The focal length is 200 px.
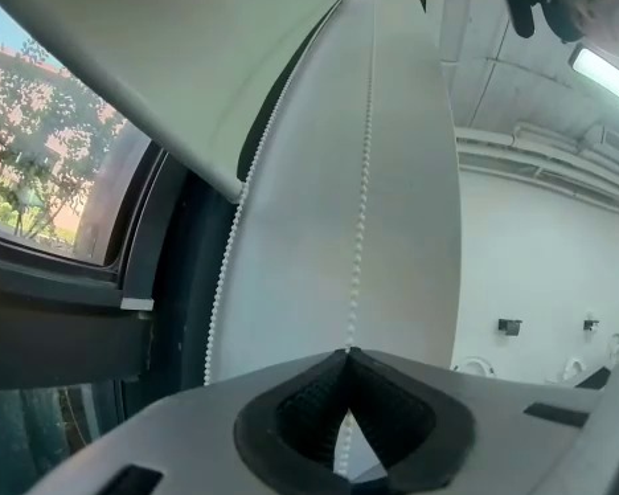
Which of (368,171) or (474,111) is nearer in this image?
(368,171)

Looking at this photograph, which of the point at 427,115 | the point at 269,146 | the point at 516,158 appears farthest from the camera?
the point at 516,158

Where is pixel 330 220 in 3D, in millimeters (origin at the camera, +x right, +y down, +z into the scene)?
(19, -25, 183)

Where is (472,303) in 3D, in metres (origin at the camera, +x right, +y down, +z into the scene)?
(1.255, 0.436, 1.203)

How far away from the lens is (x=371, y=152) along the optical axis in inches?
7.24

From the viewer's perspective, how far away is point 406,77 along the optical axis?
7.70 inches

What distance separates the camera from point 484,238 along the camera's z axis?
4.230 ft

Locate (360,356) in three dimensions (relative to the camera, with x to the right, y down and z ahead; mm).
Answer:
(25, 56, 92)

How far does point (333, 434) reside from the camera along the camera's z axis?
8.0 cm

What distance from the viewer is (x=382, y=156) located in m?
0.178

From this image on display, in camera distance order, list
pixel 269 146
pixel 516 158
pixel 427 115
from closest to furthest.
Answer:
pixel 427 115 → pixel 269 146 → pixel 516 158

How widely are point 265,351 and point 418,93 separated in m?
0.326

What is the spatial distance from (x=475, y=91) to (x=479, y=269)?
4.770 feet

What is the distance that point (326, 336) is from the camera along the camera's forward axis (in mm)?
155

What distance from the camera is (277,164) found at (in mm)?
223

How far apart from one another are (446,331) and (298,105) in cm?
31.0

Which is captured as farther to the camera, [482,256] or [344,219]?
[482,256]

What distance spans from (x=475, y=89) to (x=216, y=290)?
202.5 centimetres

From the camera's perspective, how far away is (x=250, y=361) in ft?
0.556

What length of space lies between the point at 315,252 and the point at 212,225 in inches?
4.19

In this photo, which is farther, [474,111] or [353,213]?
[474,111]

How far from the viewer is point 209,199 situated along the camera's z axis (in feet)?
0.648

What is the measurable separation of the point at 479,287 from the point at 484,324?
0.302 m
